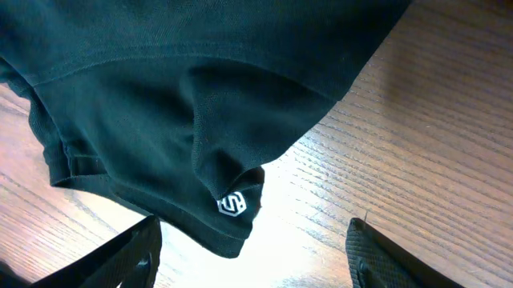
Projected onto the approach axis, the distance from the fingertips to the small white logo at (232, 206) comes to 0.058 metres.
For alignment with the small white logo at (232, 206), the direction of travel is left.
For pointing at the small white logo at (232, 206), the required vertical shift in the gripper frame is down.
